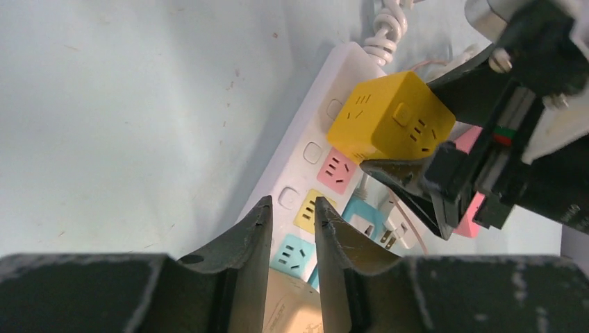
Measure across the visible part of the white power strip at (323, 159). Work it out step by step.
True span ≈ 8.0 cm
Endpoints: (282, 139), (359, 178)
Apparent span = √((359 - 282)² + (178 - 139)²) = 86 px
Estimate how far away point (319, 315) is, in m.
0.196
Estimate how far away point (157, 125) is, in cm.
21.2
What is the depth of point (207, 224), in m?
0.240
